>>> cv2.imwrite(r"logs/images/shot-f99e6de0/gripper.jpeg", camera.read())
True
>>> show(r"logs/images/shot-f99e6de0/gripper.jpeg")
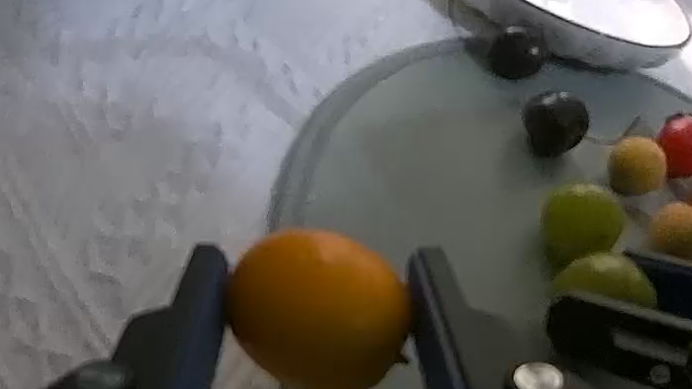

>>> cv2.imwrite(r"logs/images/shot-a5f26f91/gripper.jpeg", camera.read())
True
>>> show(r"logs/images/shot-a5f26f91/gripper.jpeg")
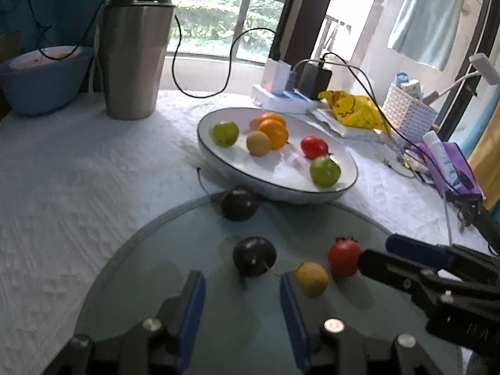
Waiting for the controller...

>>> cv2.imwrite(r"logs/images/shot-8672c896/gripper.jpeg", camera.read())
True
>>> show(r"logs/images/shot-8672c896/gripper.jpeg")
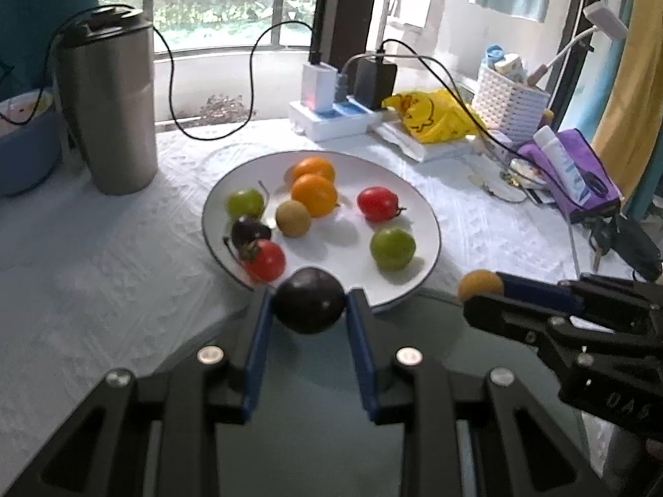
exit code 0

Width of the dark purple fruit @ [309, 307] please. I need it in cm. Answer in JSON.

{"estimate_cm": 2.7}

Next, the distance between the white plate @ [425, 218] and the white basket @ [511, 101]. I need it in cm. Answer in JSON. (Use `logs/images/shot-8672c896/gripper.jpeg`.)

{"estimate_cm": 29.4}

